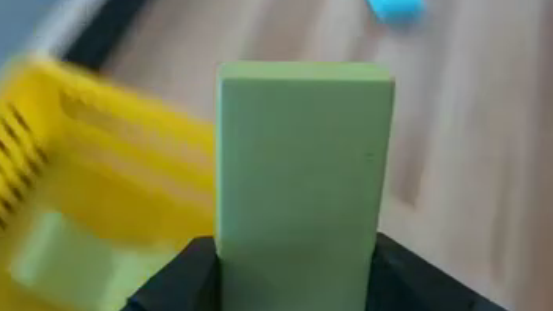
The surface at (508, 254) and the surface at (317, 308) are 202 mm apart.
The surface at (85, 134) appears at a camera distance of 237 mm.
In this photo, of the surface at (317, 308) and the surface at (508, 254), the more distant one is the surface at (508, 254).
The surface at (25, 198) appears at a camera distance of 224 mm.
